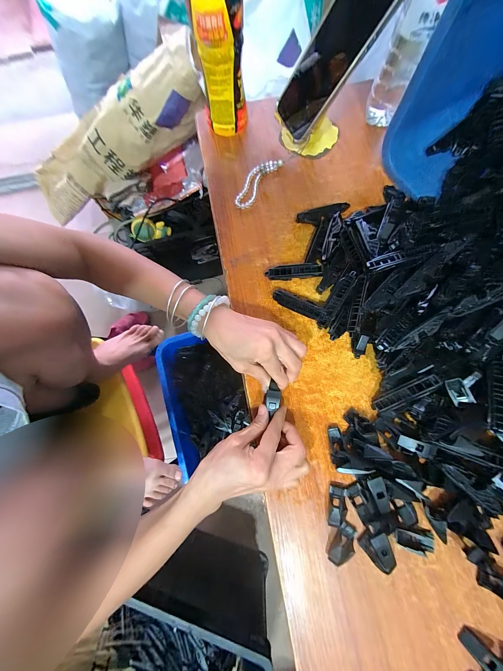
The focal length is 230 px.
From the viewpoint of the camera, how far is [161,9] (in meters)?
0.72

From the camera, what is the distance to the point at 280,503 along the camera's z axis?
0.27 metres

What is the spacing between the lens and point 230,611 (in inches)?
21.05

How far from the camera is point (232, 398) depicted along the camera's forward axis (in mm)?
640

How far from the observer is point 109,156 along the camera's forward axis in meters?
0.64

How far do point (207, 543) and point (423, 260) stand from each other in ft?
3.11

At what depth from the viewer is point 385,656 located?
238 millimetres

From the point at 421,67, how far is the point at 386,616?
62.4 centimetres

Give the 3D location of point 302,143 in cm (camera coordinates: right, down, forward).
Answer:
(8.0, -30.1, 36.2)

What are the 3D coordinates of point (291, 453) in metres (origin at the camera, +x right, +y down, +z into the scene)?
(0.043, 0.124, 0.243)

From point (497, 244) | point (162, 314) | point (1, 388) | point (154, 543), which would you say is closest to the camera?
point (1, 388)

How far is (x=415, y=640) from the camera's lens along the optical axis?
241 millimetres

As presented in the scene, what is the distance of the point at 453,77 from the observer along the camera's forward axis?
30.6 cm

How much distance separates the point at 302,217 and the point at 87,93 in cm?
119.5

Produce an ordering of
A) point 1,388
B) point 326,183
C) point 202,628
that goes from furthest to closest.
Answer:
point 202,628 → point 326,183 → point 1,388

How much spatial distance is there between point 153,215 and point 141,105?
9.75 inches

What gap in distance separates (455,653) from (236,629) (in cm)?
47.2

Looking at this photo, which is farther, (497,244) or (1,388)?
(497,244)

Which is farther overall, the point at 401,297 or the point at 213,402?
the point at 213,402

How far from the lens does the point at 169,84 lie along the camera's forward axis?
0.49m

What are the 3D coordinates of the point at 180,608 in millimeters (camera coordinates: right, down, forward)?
(-159, 607, 512)

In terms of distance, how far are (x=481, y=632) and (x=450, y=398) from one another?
9.34 inches

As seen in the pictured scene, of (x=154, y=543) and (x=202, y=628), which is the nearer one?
(x=154, y=543)
